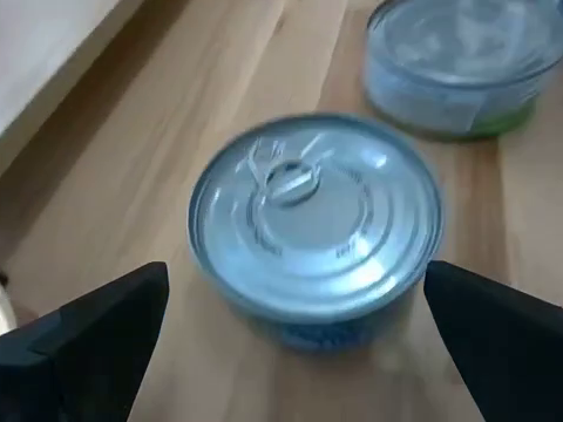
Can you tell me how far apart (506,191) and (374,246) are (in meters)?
0.077

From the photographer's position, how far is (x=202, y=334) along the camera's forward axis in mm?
140

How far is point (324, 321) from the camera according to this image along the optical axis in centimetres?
11.1

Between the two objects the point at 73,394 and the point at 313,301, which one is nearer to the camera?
the point at 73,394

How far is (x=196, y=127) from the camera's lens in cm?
20.6

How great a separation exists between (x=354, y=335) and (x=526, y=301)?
2.34 inches

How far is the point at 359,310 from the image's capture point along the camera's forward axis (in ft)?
0.361

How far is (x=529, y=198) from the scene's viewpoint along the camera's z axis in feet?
0.515

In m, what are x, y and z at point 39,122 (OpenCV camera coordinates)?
(-0.112, -0.041, 0.170)

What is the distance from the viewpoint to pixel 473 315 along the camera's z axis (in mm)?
87

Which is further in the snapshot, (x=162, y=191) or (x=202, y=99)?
(x=202, y=99)

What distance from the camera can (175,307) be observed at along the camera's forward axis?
0.148 meters

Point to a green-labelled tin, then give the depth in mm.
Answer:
(463, 59), 169 mm

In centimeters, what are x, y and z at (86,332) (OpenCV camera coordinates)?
(-3.4, 2.1, 6.5)

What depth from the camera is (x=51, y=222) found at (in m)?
0.180

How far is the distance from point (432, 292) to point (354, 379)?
0.140ft

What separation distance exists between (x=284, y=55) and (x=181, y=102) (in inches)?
2.72
